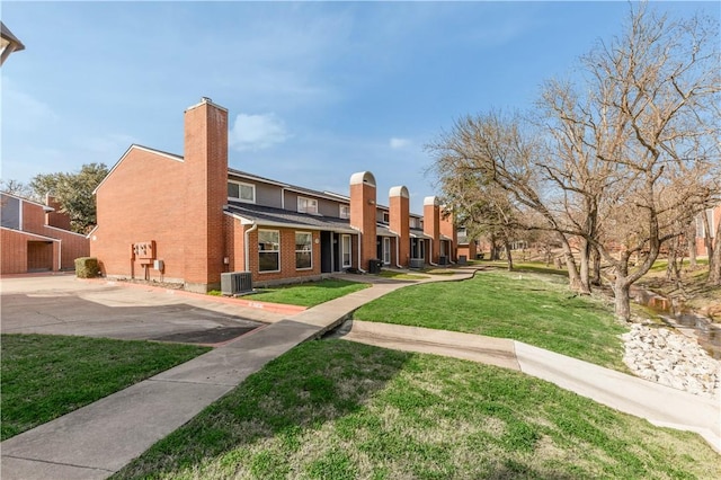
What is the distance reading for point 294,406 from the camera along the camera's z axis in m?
3.83

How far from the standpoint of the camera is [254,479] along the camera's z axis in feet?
8.83

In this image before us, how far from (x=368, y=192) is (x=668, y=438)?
1876cm

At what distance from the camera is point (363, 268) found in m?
20.7

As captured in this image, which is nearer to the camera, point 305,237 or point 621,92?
point 621,92

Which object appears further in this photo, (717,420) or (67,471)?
(717,420)

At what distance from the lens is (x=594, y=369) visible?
257 inches

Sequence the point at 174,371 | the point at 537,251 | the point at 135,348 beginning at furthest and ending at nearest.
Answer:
1. the point at 537,251
2. the point at 135,348
3. the point at 174,371

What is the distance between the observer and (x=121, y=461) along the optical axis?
112 inches

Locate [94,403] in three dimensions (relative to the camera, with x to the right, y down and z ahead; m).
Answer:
(-3.16, 1.94, 3.87)

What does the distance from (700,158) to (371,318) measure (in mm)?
10847

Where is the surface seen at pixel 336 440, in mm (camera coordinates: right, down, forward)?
(-243, 2003, 3271)

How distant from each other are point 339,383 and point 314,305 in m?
5.61

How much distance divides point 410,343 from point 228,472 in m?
5.12

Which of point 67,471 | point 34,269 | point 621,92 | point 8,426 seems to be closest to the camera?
point 67,471

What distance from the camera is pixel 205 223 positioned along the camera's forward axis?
13.0 metres

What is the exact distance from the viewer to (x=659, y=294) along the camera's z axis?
66.5ft

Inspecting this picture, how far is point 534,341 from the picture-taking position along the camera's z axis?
24.9 ft

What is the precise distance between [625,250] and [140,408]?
17.5 m

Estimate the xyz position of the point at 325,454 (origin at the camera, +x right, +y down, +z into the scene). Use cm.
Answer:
(-33, 200, 305)

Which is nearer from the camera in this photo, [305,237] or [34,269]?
[305,237]

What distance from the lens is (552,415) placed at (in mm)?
4160

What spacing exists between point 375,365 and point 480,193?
448 inches
